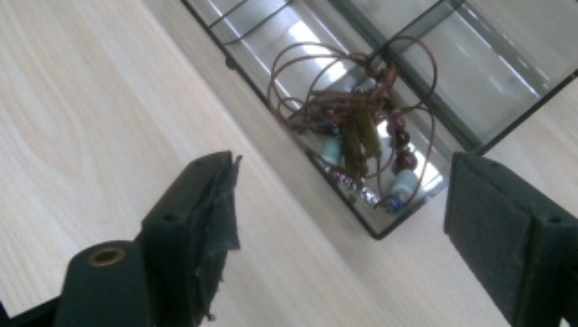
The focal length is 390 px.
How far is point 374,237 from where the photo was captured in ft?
0.579

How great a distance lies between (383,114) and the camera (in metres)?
0.186

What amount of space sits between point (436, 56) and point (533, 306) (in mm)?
151

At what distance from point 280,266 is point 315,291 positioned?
0.064 feet

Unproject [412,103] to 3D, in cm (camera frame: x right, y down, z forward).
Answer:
(6.1, -2.9, 19.0)

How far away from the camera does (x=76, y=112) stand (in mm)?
211

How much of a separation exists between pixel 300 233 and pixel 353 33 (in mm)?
106

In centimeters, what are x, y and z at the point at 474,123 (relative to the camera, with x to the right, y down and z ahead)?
(9.0, -1.9, 18.7)

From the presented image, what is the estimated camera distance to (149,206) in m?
0.198

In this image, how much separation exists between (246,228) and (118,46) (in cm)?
12.2

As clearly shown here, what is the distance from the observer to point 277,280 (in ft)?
0.607

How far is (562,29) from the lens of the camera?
19.0cm

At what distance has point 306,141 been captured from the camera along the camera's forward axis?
189 mm

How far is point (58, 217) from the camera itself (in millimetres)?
202

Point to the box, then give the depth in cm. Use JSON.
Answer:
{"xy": [503, 71], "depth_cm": 19.0}

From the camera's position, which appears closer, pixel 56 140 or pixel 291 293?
pixel 291 293

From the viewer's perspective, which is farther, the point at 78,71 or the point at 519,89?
the point at 78,71

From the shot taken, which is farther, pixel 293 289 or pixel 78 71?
pixel 78 71
